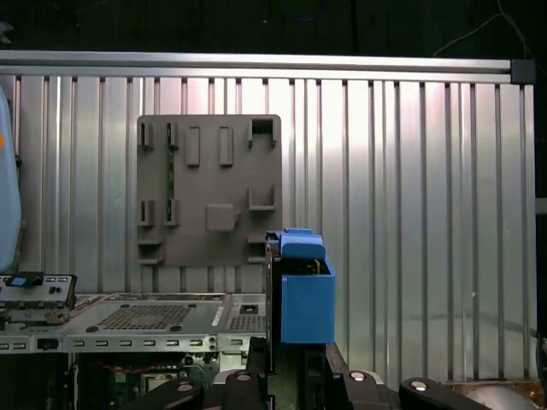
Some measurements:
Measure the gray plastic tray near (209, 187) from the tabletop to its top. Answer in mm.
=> about 145 mm
